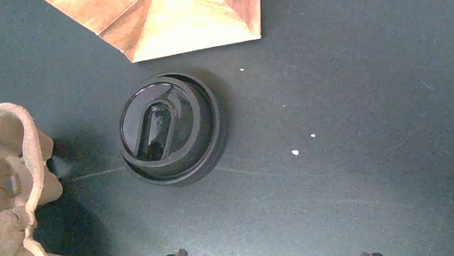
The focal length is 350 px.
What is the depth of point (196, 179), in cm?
26.4
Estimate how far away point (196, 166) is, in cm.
25.2
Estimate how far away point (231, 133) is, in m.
0.268
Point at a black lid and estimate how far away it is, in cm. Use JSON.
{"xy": [172, 124], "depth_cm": 24.9}
